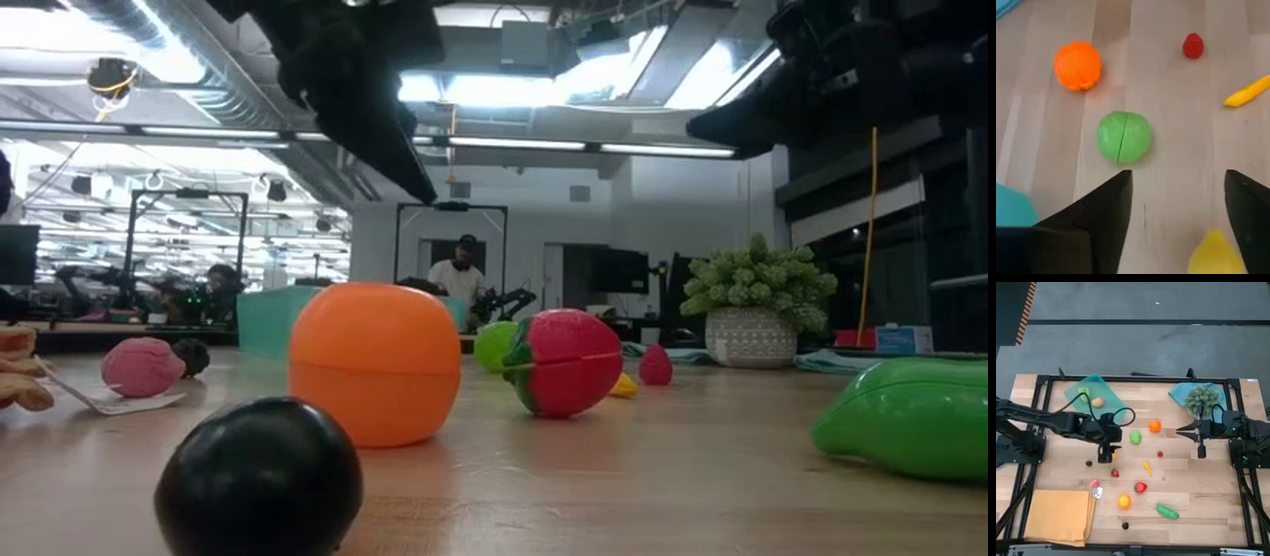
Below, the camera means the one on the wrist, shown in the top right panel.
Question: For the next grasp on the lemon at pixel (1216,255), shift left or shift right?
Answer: right

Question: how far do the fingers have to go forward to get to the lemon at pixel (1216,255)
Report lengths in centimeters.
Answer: 4.3 centimeters

